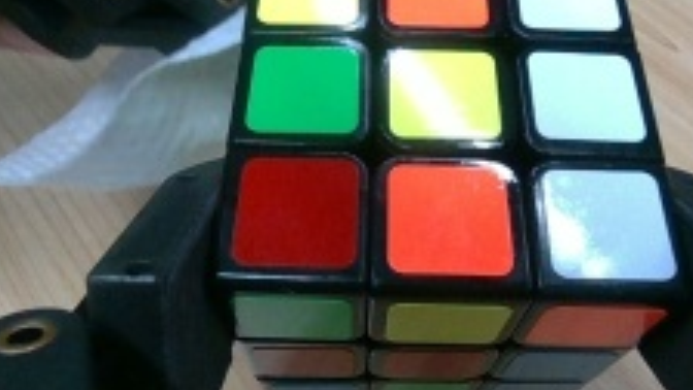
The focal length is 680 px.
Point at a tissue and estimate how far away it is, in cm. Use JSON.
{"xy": [128, 125], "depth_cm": 12.5}
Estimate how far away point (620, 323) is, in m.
0.074
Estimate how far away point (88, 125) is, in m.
0.124
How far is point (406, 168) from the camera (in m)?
0.075
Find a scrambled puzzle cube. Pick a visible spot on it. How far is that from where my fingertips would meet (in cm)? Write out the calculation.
Where the fingertips would meet: at (417, 218), depth ≈ 11.2 cm
Scrambled puzzle cube: at (437, 134), depth ≈ 7.7 cm
Forward = object depth - fingertip depth = 7.7 - 11.2 = -3.5 cm
Right of the fingertips ≈ 0.0 cm
Down from the fingertips ≈ -1.2 cm
Distance = √(forward² + right² + down²) = √((-3.5)² + 0.0² + (-1.2)²) = 3.7 cm
